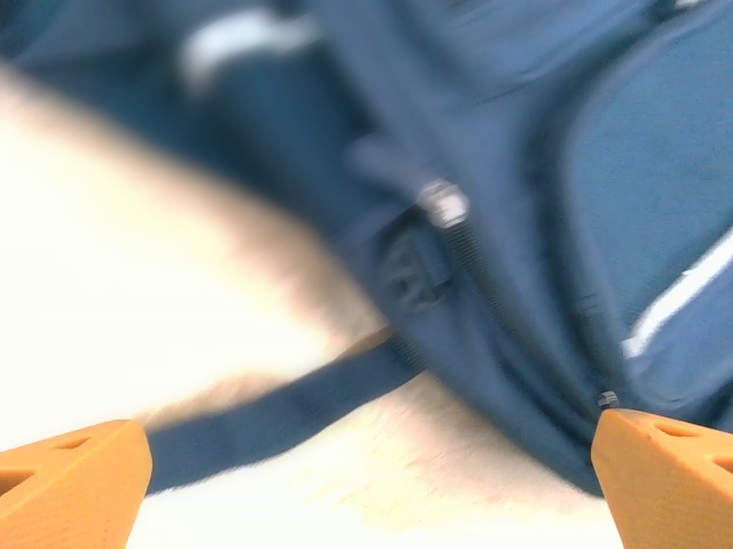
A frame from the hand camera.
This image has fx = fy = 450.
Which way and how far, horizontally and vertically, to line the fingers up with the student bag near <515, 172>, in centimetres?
right by 5.6 and up by 3.2
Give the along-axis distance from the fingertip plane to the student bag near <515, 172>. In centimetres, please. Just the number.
9.8
